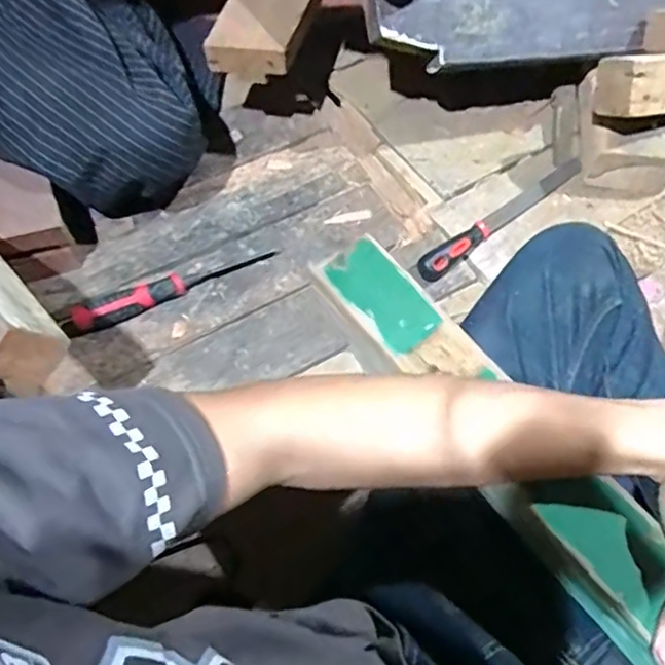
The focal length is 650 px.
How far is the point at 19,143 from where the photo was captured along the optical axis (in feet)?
2.585

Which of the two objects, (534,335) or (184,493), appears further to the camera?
(534,335)

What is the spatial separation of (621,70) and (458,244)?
0.912 feet

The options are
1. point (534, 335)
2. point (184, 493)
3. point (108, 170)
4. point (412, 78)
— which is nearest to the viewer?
point (184, 493)

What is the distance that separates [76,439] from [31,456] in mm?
22

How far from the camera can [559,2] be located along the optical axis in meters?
0.848

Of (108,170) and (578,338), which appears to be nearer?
(578,338)

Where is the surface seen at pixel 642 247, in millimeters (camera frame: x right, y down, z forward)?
(410, -112, 838)

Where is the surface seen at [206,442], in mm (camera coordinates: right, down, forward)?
(-65, 58, 343)

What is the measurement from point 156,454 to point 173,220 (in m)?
0.609

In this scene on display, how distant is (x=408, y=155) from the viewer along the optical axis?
94.6 cm

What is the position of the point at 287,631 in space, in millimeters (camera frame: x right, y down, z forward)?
(-30, 203, 439)

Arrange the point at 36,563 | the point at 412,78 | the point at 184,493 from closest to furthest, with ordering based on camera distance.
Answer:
1. the point at 36,563
2. the point at 184,493
3. the point at 412,78

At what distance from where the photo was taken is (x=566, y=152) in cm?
93.4

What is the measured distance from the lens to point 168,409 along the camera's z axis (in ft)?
1.135

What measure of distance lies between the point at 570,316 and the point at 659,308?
0.321 m

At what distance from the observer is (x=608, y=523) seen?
1.254ft

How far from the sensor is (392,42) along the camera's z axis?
81.0cm

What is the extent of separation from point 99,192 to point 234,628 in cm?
58.4

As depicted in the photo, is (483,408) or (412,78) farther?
(412,78)

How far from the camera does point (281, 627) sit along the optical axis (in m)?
0.441

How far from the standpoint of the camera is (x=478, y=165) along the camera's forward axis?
3.029ft

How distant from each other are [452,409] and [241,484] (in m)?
0.126
